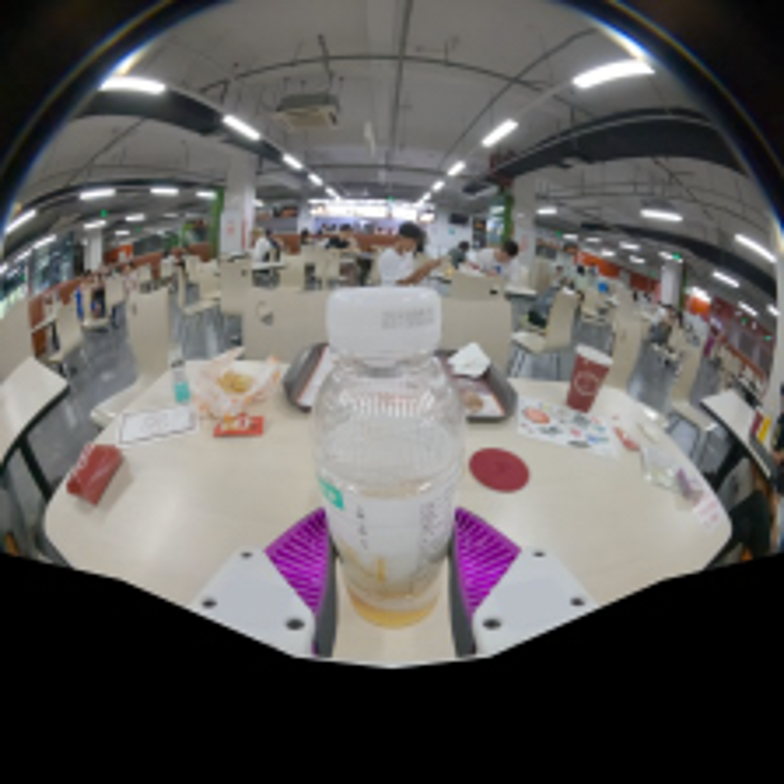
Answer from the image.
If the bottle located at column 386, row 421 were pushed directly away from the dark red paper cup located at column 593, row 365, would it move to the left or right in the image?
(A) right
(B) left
(B)
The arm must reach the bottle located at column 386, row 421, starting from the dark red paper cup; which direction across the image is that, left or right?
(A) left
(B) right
(A)
